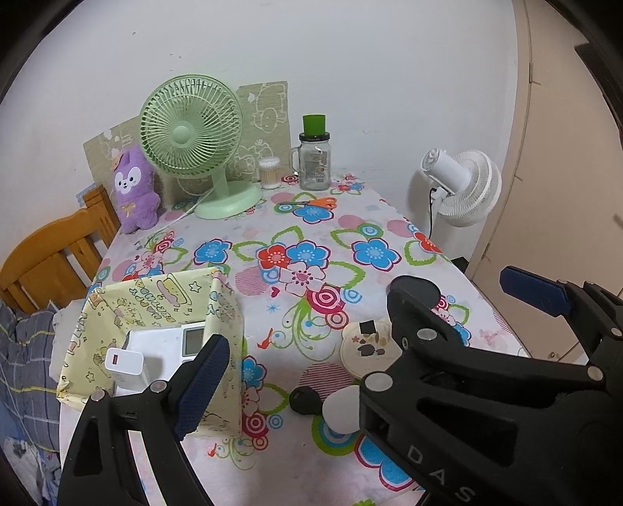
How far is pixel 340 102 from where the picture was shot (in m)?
0.554

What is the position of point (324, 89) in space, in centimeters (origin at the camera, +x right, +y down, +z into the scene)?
(3.0, -50.1, 51.7)

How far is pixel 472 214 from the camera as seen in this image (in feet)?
2.005

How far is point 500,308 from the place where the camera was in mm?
1099

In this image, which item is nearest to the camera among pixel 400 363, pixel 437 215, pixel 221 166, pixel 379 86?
pixel 400 363

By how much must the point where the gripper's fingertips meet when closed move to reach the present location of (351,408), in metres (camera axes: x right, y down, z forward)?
(0.036, 0.097, 0.072)

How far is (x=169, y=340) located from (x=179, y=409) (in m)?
0.259

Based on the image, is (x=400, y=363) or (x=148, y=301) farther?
(x=148, y=301)

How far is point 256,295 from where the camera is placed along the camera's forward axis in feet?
1.092

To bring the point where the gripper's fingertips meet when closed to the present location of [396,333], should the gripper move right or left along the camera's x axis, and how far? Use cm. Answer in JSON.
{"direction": "right", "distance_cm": 3.4}

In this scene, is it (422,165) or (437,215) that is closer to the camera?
(422,165)

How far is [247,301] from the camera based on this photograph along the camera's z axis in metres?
0.326

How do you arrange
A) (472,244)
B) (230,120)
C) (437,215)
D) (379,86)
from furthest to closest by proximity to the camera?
(472,244) → (437,215) → (379,86) → (230,120)

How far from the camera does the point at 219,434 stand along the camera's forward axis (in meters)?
0.170

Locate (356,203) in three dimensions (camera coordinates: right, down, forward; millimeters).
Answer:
(96, -154, 517)

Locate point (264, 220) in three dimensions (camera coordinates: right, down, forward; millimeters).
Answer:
(-102, -107, 480)

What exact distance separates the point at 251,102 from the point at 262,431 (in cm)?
67.4

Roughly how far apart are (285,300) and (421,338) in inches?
10.51

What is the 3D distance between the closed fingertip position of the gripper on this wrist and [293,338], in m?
0.161

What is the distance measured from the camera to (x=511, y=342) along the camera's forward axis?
0.246 meters

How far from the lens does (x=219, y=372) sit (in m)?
0.098

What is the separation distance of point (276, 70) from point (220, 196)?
36.7 centimetres

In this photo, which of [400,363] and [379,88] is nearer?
[400,363]

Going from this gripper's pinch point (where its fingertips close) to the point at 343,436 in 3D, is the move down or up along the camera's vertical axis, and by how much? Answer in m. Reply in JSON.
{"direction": "down", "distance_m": 0.128}

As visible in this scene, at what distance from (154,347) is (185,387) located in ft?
0.854

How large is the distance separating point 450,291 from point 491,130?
0.985 metres

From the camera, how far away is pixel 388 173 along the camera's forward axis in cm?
76.2
